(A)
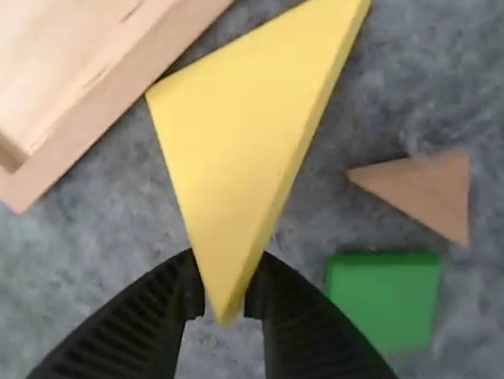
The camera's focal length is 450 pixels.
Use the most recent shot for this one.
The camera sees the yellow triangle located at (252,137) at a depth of 111 mm.
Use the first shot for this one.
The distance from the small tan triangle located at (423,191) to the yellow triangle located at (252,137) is 61 mm.
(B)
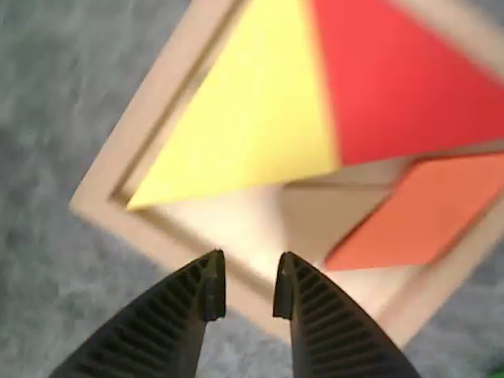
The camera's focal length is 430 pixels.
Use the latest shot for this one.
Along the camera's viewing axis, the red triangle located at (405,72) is 132 mm out.
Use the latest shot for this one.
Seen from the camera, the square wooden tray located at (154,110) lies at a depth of 144 mm.
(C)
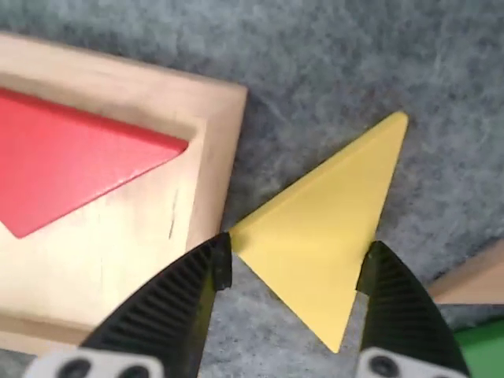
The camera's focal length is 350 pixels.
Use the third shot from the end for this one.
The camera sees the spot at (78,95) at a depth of 132 mm.
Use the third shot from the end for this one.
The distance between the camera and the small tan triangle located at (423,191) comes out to 139 mm.
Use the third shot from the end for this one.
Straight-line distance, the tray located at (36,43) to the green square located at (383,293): 132 mm.
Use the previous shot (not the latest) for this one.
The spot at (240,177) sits 143 mm from the camera.
